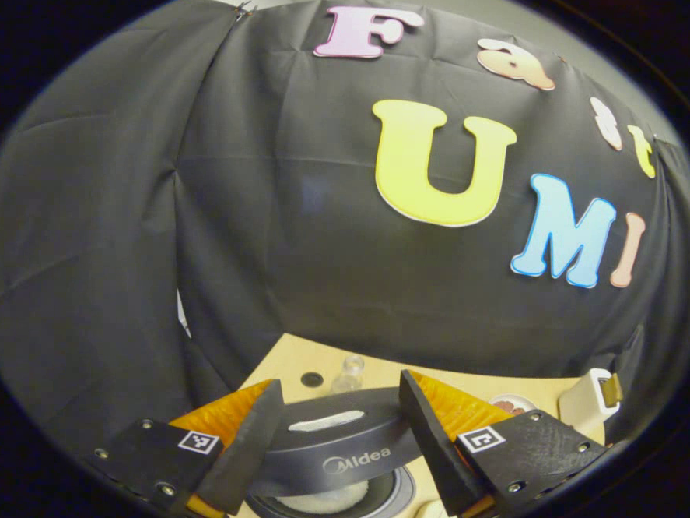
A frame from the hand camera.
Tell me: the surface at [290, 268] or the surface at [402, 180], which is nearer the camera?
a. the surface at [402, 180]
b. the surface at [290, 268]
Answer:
a
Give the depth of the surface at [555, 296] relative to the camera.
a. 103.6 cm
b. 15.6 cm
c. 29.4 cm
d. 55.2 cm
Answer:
d
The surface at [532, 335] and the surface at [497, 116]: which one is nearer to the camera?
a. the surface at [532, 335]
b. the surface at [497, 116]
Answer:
b
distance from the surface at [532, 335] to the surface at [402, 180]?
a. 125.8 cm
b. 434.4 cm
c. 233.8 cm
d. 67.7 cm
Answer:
d
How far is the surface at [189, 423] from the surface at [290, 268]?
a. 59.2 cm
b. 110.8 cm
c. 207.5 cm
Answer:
a
